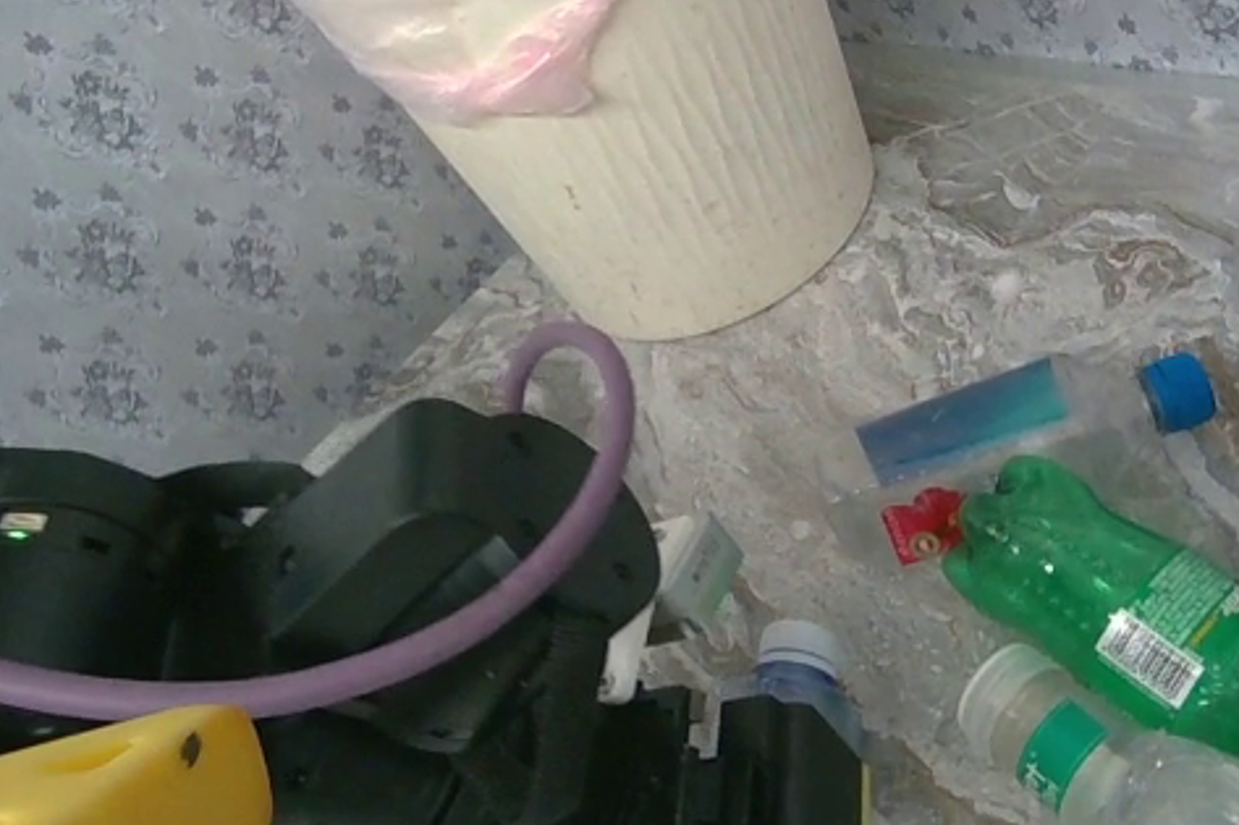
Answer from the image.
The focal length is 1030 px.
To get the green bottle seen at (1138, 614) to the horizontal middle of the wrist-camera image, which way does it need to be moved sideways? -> left
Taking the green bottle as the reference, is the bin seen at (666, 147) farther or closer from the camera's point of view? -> farther
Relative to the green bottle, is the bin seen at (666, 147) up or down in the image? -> up
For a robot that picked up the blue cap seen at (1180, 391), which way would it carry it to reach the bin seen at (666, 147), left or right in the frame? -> left
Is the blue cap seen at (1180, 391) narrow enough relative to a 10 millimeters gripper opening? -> nope
